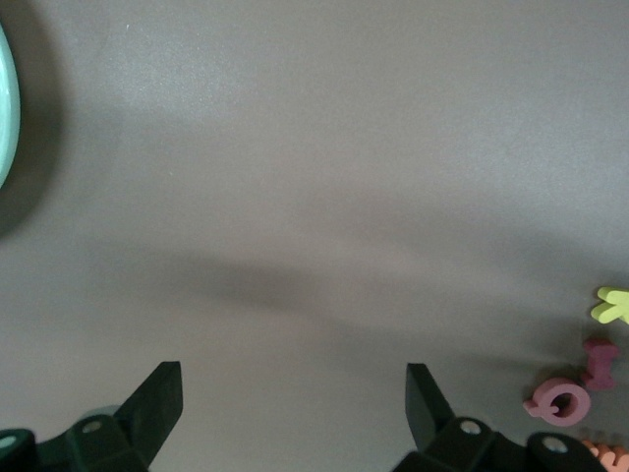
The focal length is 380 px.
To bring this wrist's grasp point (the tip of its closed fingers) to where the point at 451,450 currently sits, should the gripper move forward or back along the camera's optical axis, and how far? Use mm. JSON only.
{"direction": "back", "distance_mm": 70}

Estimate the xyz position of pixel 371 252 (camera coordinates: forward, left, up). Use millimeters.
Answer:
(236, -33, -7)

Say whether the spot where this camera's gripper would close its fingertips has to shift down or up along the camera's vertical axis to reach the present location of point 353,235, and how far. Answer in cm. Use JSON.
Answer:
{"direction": "up", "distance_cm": 6.5}

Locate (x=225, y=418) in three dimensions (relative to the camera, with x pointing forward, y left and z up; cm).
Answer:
(26.7, 6.5, -12.6)

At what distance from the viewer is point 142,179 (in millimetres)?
229

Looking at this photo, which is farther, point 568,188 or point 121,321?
point 121,321

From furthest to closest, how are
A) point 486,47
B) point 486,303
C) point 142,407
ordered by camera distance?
point 486,303
point 486,47
point 142,407

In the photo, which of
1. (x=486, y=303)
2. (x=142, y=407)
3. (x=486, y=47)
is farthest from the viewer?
(x=486, y=303)

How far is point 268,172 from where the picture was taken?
22.6 centimetres

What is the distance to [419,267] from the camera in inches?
9.34

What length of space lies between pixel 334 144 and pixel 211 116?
0.07 m

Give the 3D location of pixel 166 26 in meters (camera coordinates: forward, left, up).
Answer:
(0.208, 0.083, 0.118)

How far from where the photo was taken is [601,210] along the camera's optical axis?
22.6 centimetres

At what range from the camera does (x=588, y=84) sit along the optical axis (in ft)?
0.69

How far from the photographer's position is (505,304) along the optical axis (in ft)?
0.79

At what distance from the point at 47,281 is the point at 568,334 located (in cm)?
34.1

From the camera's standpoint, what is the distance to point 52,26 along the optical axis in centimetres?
20.9

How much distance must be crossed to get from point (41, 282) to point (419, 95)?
0.26 m

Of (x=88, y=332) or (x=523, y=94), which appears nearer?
(x=523, y=94)

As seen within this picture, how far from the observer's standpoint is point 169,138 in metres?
0.22

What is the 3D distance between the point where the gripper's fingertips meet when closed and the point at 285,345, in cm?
8.9

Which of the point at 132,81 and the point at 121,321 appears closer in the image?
the point at 132,81

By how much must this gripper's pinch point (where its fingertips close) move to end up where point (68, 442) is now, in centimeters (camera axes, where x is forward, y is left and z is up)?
(-6.5, 5.5, 0.9)

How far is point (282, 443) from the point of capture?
27.1 cm

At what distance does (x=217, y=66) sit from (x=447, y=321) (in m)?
0.21

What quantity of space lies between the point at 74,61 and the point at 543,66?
0.860ft

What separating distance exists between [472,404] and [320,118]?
21.4 centimetres
